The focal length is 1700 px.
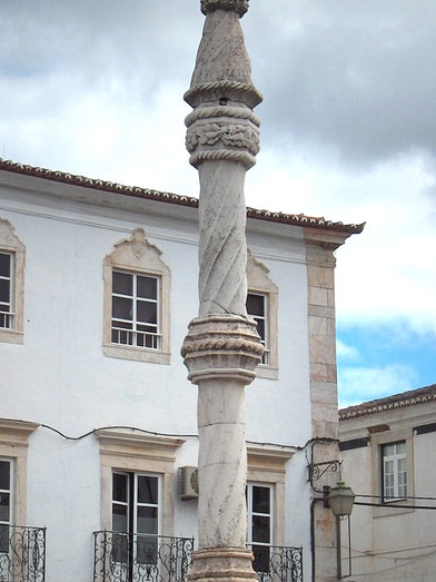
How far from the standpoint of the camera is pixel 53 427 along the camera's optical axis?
25449 millimetres

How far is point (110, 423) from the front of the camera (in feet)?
85.5

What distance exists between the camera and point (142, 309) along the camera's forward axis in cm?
2698

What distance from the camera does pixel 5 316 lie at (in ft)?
83.8

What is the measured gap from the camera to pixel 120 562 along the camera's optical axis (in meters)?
25.6

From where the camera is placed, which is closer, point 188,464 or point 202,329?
point 202,329

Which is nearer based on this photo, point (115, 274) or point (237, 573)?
point (237, 573)

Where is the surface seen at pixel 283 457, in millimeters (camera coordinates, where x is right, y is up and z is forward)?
(1052, -2692, 27452)

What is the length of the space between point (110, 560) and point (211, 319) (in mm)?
11985

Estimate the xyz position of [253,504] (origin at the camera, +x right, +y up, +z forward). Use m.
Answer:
(0.56, -3.41, 27.12)

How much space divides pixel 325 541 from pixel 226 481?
13893 millimetres

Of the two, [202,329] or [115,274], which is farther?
[115,274]

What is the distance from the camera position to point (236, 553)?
45.3 ft

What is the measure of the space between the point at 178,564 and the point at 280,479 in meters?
2.50

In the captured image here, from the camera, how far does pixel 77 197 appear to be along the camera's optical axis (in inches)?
1044

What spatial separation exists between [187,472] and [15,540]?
311 cm

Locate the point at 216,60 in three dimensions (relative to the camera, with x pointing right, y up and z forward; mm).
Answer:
(-17, 1987, 14867)

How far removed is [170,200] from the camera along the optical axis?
27.2 metres

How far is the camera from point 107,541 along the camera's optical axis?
25.5 metres

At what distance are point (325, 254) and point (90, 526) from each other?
6.60m

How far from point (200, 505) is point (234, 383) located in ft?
3.48
